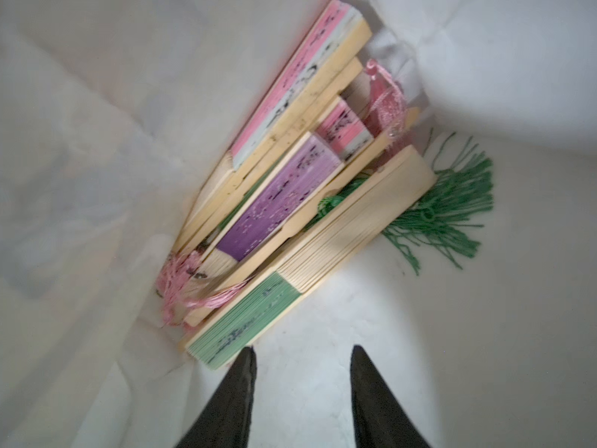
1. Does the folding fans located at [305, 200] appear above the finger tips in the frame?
Yes.
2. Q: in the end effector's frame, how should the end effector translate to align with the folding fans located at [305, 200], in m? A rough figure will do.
0.00 left, 0.03 up
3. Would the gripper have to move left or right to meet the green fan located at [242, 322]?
left
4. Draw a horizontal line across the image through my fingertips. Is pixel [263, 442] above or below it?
Below.
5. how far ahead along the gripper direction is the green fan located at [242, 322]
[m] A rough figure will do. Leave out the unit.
0.09
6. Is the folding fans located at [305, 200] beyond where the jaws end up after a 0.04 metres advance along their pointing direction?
Yes.
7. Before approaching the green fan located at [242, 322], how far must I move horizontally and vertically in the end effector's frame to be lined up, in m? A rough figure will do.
0.05 left, 0.08 down
